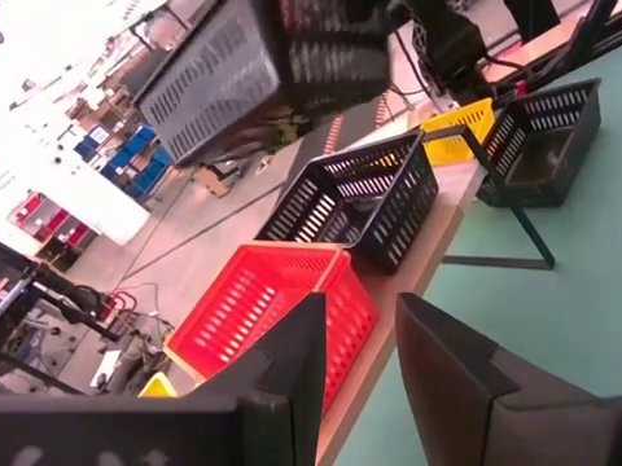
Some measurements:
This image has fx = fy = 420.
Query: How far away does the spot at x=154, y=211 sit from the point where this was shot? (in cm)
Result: 569cm
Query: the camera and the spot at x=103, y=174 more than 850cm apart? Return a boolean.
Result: False
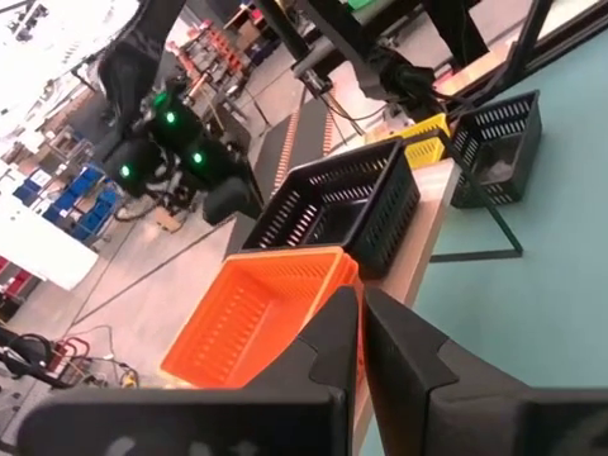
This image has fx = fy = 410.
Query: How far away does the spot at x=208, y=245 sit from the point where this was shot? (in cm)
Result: 352cm
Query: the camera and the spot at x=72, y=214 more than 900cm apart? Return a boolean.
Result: False
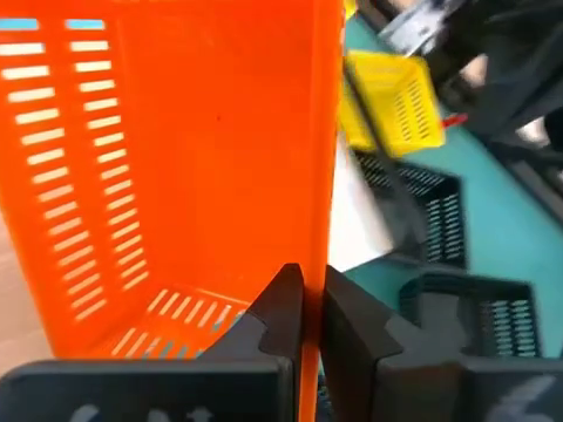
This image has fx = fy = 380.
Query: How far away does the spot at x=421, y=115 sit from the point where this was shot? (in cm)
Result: 45cm
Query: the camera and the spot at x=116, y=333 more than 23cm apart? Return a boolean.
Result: False
